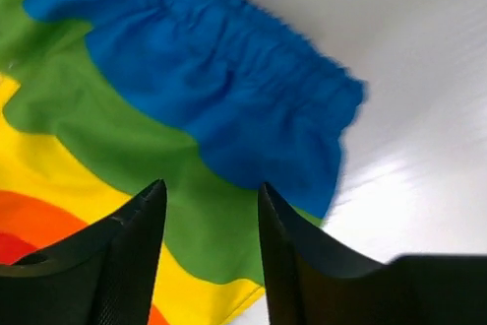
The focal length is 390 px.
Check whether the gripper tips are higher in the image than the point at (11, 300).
yes
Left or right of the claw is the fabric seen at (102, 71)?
left
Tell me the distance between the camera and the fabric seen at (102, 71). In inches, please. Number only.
7.1
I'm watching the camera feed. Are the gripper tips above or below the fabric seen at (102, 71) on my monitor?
below
